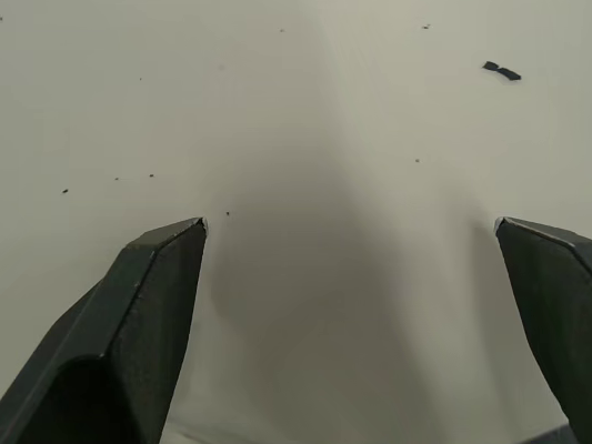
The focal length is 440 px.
The camera is separated from pixel x=365, y=180 by twelve centimetres.
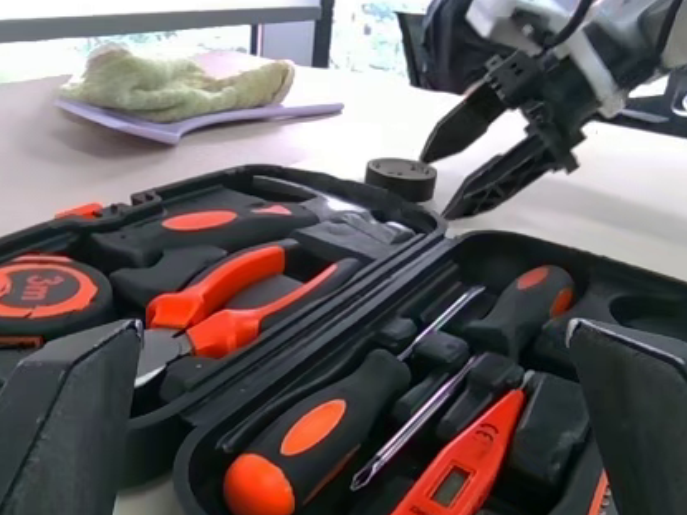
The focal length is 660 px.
The camera is separated from pixel x=55, y=333 by twenty-three centimetres.
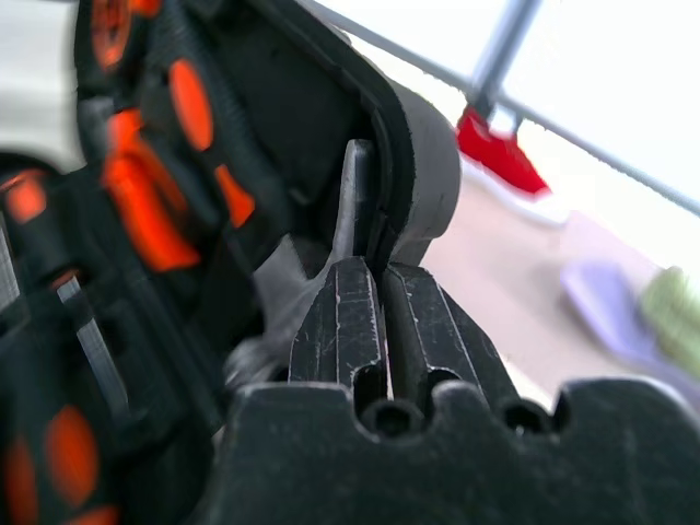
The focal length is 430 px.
The camera is separated from pixel x=375, y=80 by eleven centimetres.
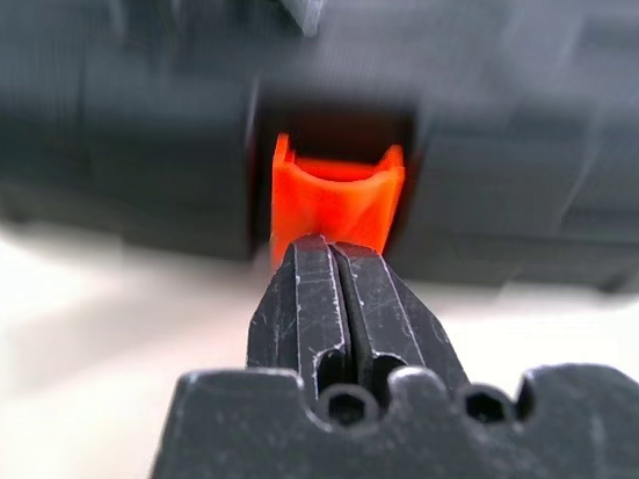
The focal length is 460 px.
The camera is separated from pixel x=296, y=22 by eleven centimetres.
